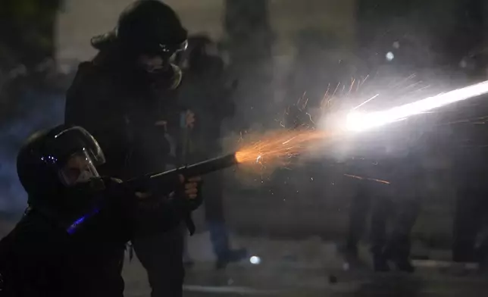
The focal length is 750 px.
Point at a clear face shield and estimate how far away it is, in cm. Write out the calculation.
Pixel: (74, 156)
Edges: (57, 134), (92, 179)
Span in the image = √((92 - 57)² + (179 - 134)²) = 57 px
True span ≈ 20.9 cm
Depth = focal length · true span / span in the image = 750 · 20.9 / 57 = 275.0 cm
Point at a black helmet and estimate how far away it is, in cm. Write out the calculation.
Pixel: (53, 159)
Edges: (20, 182), (89, 133)
Span in the image = √((89 - 20)² + (182 - 133)²) = 85 px
True span ≈ 31.6 cm
Depth = focal length · true span / span in the image = 750 · 31.6 / 85 = 278.8 cm
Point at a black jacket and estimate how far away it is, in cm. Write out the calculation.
Pixel: (123, 114)
Edges: (89, 62), (161, 170)
Span in the image = √((161 - 89)² + (170 - 62)²) = 130 px
True span ≈ 52.9 cm
Depth = focal length · true span / span in the image = 750 · 52.9 / 130 = 305.2 cm
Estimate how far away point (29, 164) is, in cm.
281.9
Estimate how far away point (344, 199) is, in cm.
306.1
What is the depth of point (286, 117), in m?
3.057
